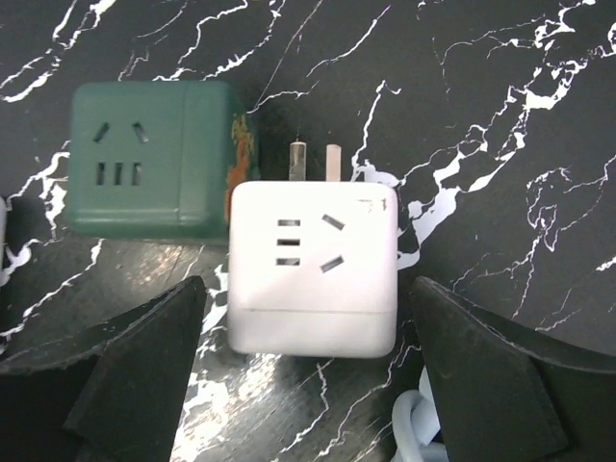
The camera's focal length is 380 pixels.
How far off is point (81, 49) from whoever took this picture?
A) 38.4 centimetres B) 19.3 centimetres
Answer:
B)
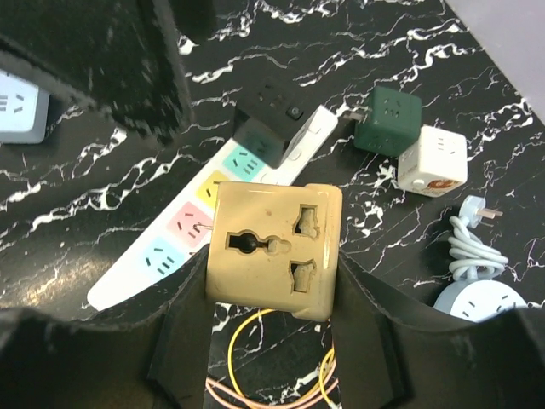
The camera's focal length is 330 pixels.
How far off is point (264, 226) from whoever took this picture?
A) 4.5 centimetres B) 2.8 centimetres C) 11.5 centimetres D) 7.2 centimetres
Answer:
C)
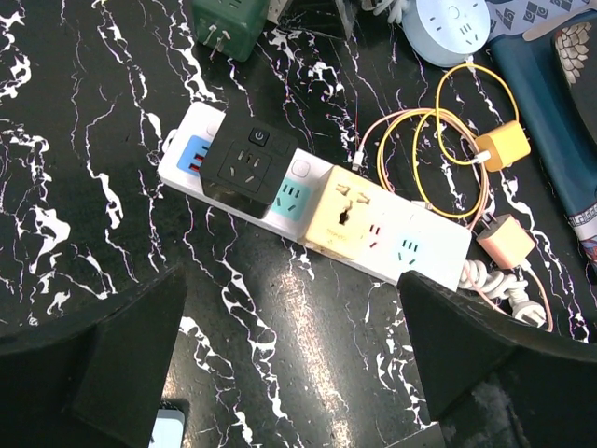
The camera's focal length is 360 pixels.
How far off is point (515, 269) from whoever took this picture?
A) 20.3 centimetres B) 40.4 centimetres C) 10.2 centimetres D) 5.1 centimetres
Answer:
B)
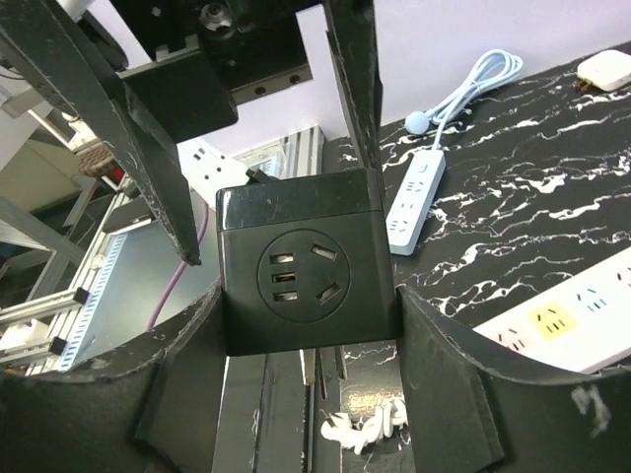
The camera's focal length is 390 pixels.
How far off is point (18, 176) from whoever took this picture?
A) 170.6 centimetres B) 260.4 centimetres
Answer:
B)
